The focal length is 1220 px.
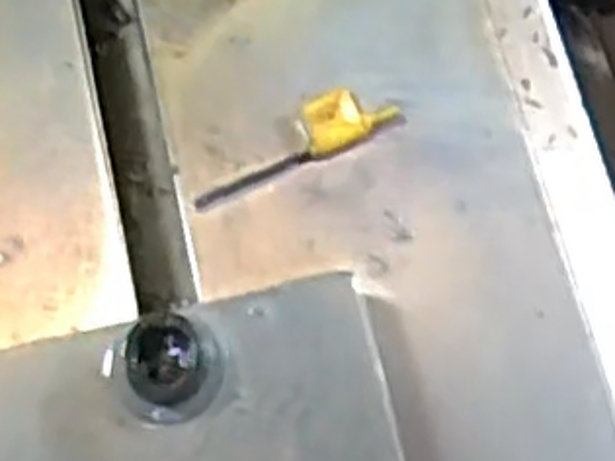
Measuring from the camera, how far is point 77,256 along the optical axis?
0.393 meters

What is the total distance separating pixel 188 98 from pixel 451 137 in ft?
0.292

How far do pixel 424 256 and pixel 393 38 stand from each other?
3.02 inches

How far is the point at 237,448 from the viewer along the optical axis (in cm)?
34.6

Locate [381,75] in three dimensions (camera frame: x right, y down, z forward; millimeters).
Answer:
(25, -53, 410)

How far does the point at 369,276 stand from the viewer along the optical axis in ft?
1.287

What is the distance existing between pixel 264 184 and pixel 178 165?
0.096 feet

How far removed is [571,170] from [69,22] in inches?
8.30

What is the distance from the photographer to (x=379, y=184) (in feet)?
1.308

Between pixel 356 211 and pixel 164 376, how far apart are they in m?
0.091

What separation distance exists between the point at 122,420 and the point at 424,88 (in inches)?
5.83

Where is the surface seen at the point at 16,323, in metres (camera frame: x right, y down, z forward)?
(-0.092, 0.029, 0.387)

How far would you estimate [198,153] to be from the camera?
1.316ft

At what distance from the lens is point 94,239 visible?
0.394 meters

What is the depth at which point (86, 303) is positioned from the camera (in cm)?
38.8

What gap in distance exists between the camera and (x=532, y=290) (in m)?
0.386

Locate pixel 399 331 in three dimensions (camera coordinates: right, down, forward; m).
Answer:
(0.029, 0.031, 0.384)

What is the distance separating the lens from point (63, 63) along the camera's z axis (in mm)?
408
